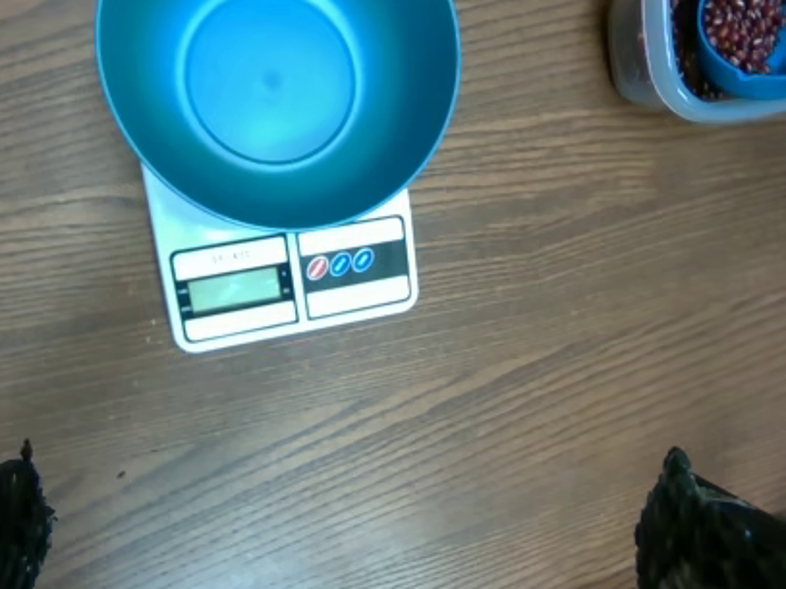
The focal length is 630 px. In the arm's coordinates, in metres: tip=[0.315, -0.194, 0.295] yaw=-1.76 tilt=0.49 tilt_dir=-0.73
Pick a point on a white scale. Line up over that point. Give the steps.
White scale: at (261, 284)
Where the gripper would land: (224, 310)
Gap right in the image ~ 0.021 m
Gap up in the image ~ 0.016 m
Image right, in the arm's axes = (cos(yaw), sin(yaw)) = (cos(-1.76), sin(-1.76)) = (-0.188, -0.982)
Image up, in the arm's axes = (-sin(yaw), cos(yaw)) = (0.982, -0.188)
Move = gap right * image right + gap up * image up = 0.021 * (-0.188, -0.982) + 0.016 * (0.982, -0.188) = (0.012, -0.024) m
New position = tip + move = (0.315, -0.194) + (0.012, -0.024) = (0.327, -0.218) m
Length of the move = sqrt(0.012**2 + (-0.024)**2) = 0.027 m
Lined up already (within 0.02 m)? 0.027 >= 0.02, so no
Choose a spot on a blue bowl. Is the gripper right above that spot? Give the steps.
Blue bowl: at (279, 31)
Where the gripper would land: (224, 310)
Gap right in the image ~ 0.027 m
Gap up in the image ~ 0.157 m
Image right, in the arm's axes = (cos(yaw), sin(yaw)) = (cos(-1.76), sin(-1.76)) = (-0.188, -0.982)
Image up, in the arm's axes = (-sin(yaw), cos(yaw)) = (0.982, -0.188)
Move = gap right * image right + gap up * image up = 0.027 * (-0.188, -0.982) + 0.157 * (0.982, -0.188) = (0.149, -0.056) m
New position = tip + move = (0.315, -0.194) + (0.149, -0.056) = (0.464, -0.250) m
Length of the move = sqrt(0.149**2 + (-0.056)**2) = 0.159 m
Lined up (within 0.02 m)? 0.159 >= 0.02, so no
